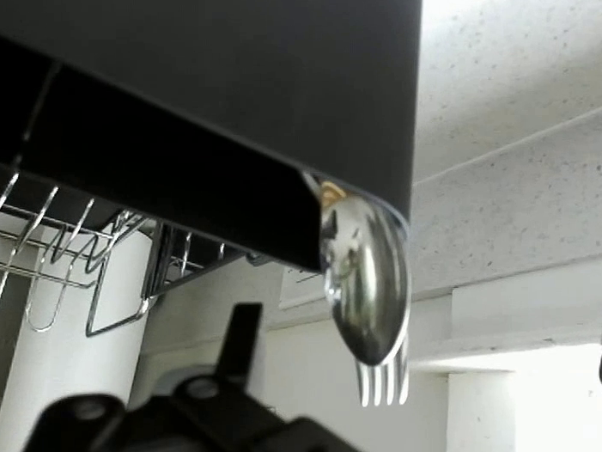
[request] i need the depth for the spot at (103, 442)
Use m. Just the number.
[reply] 0.097
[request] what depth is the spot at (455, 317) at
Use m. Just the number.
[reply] 0.475
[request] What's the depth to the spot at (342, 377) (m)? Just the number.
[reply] 0.580
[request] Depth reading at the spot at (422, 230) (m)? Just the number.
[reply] 0.529
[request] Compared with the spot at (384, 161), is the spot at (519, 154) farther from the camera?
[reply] yes
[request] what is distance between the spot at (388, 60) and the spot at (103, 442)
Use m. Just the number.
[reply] 0.120
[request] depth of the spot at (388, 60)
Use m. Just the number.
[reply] 0.171
